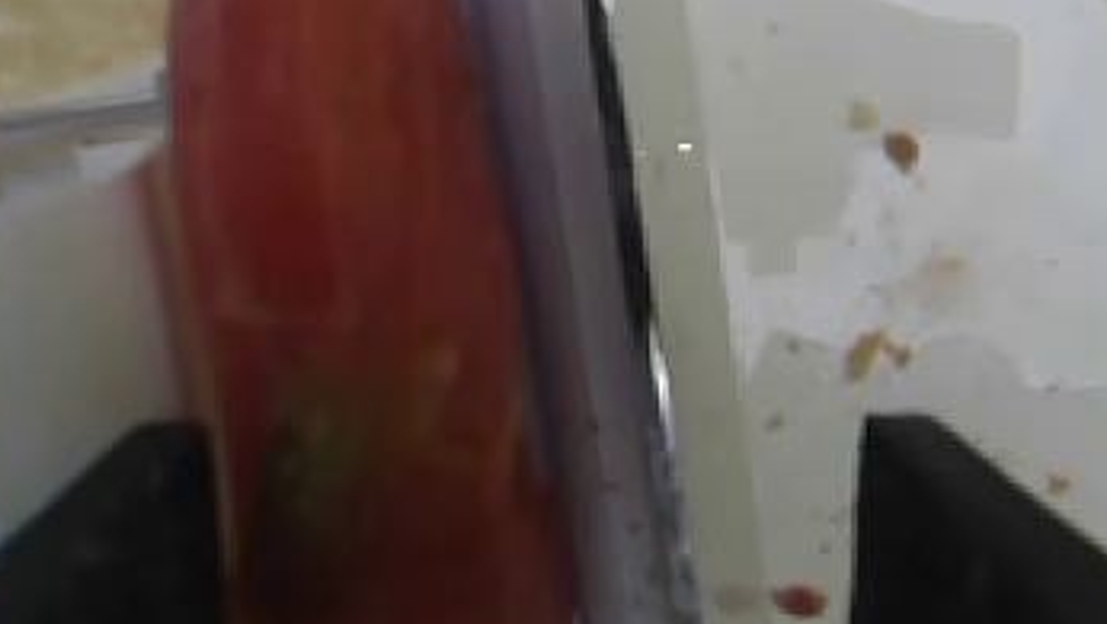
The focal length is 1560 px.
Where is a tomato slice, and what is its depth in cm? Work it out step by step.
Pixel: (398, 542)
Edge pixels: (212, 422), (521, 373)
Apparent size = sqrt((521 - 212)^2 + (422 - 373)^2) = 313 px
Actual size ≈ 2.6 cm
Distance = focal length * actual size / apparent size = 1560 * 2.6 / 313 = 13.0 cm
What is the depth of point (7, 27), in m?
0.169
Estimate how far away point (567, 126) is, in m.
0.168
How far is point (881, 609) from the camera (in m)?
0.111
